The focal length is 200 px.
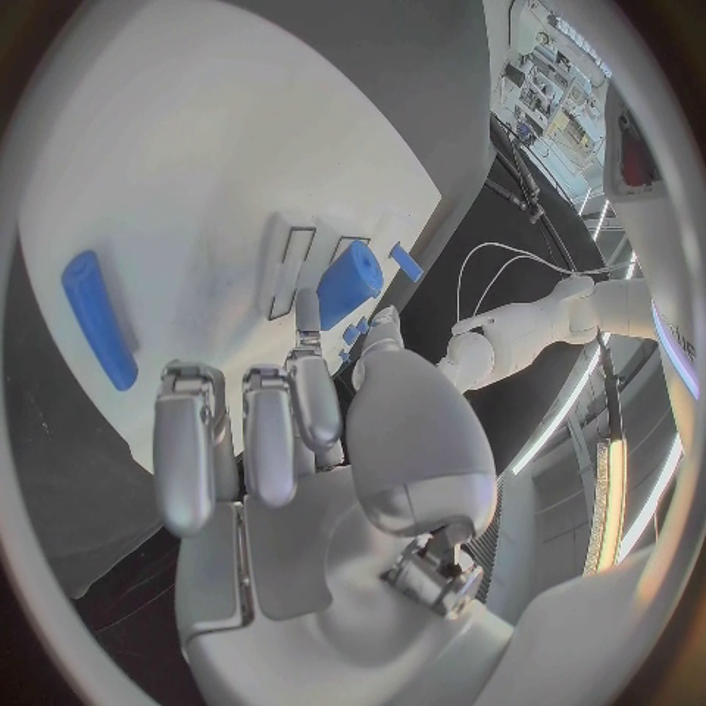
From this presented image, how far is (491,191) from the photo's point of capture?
0.465 meters

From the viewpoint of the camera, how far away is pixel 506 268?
512 millimetres

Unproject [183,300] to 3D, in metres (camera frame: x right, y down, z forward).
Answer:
(-0.078, -0.020, 0.075)

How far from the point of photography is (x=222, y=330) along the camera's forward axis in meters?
0.109

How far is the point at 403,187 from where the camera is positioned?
16.2cm

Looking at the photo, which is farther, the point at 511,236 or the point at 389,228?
the point at 511,236

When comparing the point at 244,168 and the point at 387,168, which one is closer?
the point at 244,168

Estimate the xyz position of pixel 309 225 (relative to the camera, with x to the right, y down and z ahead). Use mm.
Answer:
(-20, -56, 101)

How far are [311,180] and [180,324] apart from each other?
92mm

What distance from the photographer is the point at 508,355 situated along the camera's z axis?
0.288 m

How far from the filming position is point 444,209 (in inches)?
12.33

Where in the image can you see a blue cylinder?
(349,284)

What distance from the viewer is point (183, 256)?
0.063 metres

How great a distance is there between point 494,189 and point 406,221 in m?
0.563

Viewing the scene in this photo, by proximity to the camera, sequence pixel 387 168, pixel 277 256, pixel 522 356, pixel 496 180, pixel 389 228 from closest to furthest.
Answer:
1. pixel 277 256
2. pixel 387 168
3. pixel 389 228
4. pixel 522 356
5. pixel 496 180

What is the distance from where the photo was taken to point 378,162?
0.116 meters

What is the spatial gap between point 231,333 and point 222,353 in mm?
16
